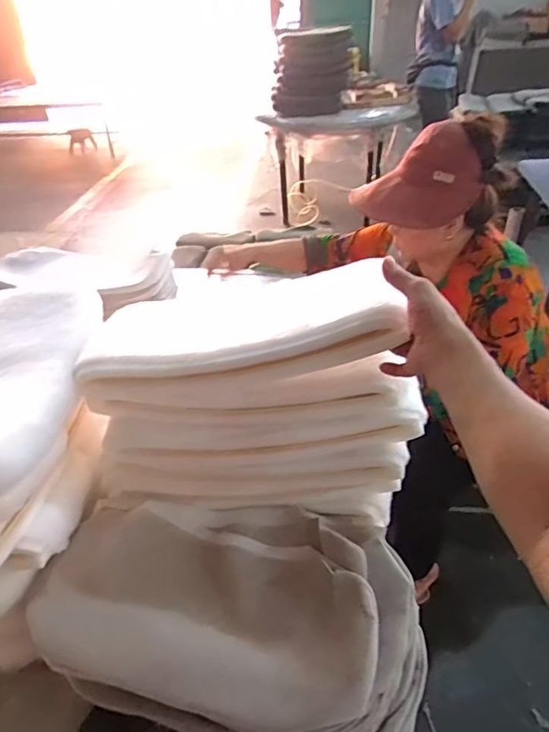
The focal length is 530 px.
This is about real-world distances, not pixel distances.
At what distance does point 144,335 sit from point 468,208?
0.720 m

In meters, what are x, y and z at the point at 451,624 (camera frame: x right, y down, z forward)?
(0.552, 0.807, 1.605)

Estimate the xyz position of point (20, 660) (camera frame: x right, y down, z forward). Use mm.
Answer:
(-344, 398, 689)

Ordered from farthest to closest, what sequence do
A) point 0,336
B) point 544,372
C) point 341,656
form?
point 544,372
point 0,336
point 341,656

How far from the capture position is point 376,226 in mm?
1335

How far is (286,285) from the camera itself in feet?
2.678

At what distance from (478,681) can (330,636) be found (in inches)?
35.04

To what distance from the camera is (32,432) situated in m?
0.616

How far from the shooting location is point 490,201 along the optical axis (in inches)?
44.18

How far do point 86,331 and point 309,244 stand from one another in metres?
0.814

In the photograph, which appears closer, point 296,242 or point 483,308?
point 483,308

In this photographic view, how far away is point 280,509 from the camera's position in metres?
0.800

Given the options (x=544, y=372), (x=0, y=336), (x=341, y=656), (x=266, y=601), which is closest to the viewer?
(x=341, y=656)

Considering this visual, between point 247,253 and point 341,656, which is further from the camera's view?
point 247,253

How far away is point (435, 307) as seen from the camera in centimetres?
56.1

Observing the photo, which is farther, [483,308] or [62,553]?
[483,308]

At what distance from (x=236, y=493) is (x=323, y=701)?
315 millimetres

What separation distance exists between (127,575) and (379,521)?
0.381 m

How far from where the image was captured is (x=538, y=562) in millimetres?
409

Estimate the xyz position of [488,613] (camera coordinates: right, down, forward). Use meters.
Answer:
(0.629, 0.730, 1.517)

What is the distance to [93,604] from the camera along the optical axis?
64.7 cm

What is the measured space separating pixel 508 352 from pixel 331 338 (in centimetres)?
60.1

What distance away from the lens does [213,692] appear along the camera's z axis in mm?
592
